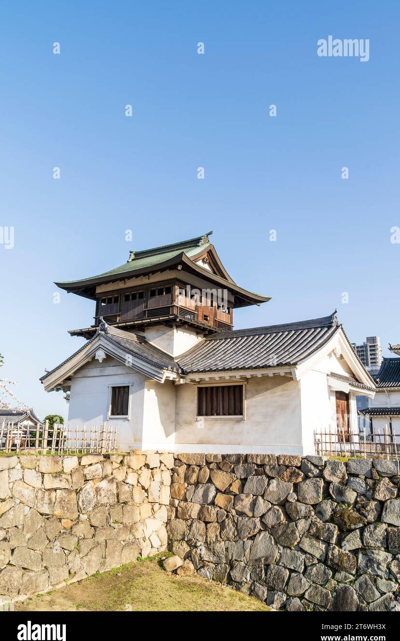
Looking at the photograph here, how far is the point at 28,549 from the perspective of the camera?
39.0 ft

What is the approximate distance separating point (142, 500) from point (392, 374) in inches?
1011

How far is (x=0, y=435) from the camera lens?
41.0 ft

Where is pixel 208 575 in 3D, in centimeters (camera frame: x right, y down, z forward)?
(29, 828, 1522)

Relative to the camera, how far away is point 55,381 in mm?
18359

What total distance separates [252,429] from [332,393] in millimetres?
3998

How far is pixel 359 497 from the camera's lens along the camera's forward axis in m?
13.4

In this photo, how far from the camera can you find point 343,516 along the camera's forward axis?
13436 millimetres

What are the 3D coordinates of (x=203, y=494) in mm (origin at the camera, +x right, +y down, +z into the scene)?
(108, 6035, 16229)

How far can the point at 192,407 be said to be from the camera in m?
17.7

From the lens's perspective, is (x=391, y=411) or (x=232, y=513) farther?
(x=391, y=411)

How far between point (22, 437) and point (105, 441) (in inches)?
133

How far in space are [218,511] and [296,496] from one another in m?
2.85

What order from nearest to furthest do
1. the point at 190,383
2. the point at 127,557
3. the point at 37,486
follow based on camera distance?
1. the point at 37,486
2. the point at 127,557
3. the point at 190,383

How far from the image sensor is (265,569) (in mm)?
14206

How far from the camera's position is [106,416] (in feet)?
57.0

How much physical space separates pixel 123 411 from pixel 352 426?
957cm

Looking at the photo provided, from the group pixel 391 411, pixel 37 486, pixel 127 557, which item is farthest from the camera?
pixel 391 411

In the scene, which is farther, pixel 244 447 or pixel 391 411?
pixel 391 411

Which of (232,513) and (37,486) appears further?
(232,513)

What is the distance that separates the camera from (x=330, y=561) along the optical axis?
13.2m

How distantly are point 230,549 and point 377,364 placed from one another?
60.3 metres

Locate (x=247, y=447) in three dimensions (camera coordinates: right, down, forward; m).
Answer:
(1.63, 4.34, 16.02)
